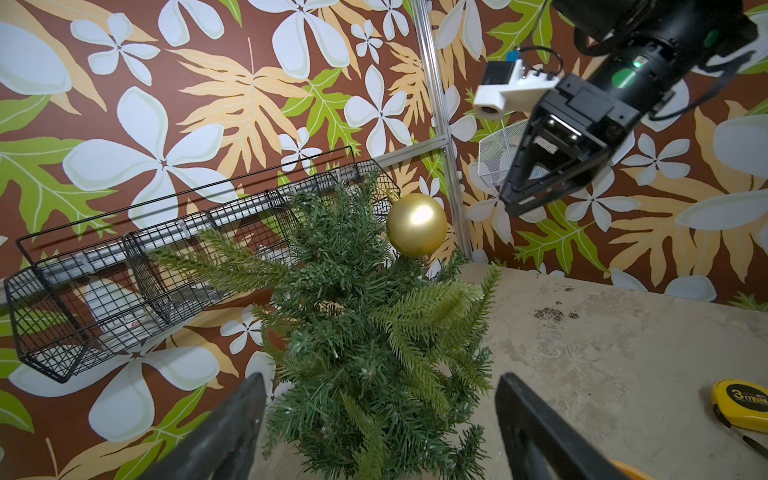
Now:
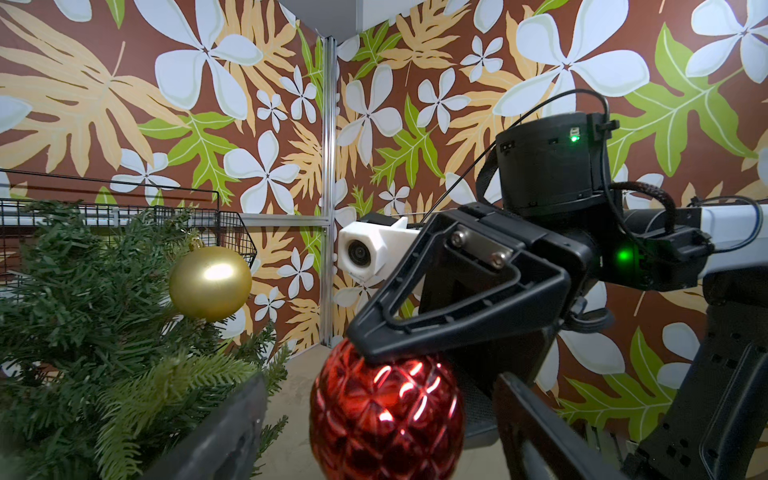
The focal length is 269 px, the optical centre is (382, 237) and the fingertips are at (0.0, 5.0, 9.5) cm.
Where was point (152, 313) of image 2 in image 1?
[381, 257]
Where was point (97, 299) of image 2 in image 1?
[348, 254]
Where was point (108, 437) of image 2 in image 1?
[397, 343]
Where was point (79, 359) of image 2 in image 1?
[349, 296]
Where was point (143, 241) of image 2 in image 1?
[352, 205]
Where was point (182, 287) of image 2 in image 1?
[400, 233]
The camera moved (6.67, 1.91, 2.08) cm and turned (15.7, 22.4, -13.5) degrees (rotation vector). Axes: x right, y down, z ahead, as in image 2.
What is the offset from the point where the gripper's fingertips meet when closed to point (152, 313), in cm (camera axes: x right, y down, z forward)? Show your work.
Match in image 1: (381, 257)
Lens distortion: small
Without the rotation = (381, 257) rotated by (-15.7, -22.4, 13.5) degrees = (251, 326)
Parallax in x = 251 - 152 = 99 px
Pixels from centre = 251 - 382 = -131 px
Depth = (focal length * move right - pixels from centre * move ahead) / parallax = (269 * 6.67 - (-131) * 2.08) / 99 = (1794.23 - (-272.48)) / 99 = 2066.71 / 99 = 20.9 cm
Right of the camera: about -17.9 cm
Down from the camera: about 5.5 cm
Offset = (right, down, depth) - fingertips = (-17.9, 5.5, 20.9) - (0.0, 5.0, 9.5) = (-17.9, 0.5, 11.4) cm
Between the fingers? no
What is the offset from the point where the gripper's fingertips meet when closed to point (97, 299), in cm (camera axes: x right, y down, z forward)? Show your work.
Match in image 1: (348, 254)
Lens distortion: small
Without the rotation = (348, 254) rotated by (-15.7, -22.4, 13.5) degrees = (210, 315)
Parallax in x = 210 - 97 = 113 px
Pixels from centre = 210 - 382 = -172 px
Depth = (focal length * move right - pixels from centre * move ahead) / parallax = (269 * 6.67 - (-172) * 2.08) / 113 = (1794.23 - (-357.76)) / 113 = 2151.99 / 113 = 19.0 cm
Right of the camera: about -20.2 cm
Down from the camera: about 4.1 cm
Offset = (right, down, depth) - fingertips = (-20.2, 4.1, 19.0) - (0.0, 5.0, 9.5) = (-20.2, -0.9, 9.5) cm
Between the fingers? no
